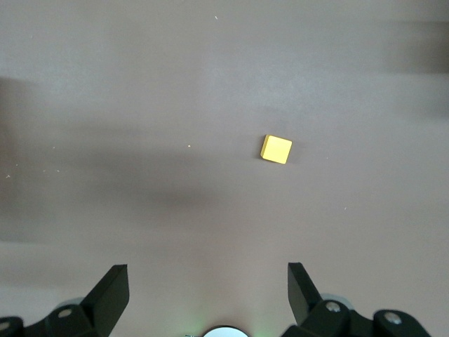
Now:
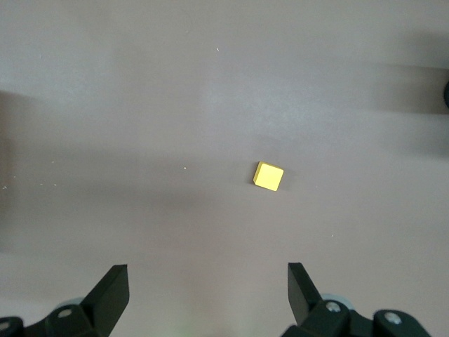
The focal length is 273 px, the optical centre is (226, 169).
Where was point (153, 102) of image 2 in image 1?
[152, 78]
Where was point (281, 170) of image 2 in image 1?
[289, 143]
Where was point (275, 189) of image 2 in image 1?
[284, 162]
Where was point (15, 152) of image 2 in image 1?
[15, 140]
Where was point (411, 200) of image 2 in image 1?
[426, 167]
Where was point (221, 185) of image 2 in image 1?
[227, 162]
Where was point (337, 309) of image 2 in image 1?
on the gripper
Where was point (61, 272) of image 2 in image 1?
[71, 259]
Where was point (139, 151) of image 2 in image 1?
[141, 131]
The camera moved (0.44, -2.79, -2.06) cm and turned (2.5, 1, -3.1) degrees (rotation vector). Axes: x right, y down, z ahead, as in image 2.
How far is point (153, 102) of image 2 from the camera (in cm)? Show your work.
Same point in image 1: (152, 78)
Lens distortion: small
Without the rotation = (152, 78) rotated by (-2.5, -1, 3.1) degrees = (153, 87)
Parallax in y = 87 − 102 = -15 px
Pixels from centre = 87 − 169 = -82 px
Depth = (focal length × move down − pixels from centre × move ahead) / parallax = (273 × (-2.79) − (-82) × (-2.06)) / (-15) = (-761.67 − 168.92) / (-15) = -930.59 / (-15) = 62.0 cm
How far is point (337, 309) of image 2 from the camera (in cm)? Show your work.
Same point in image 1: it moves with the camera, so can't triangulate
Depth ≈ 10.2 cm
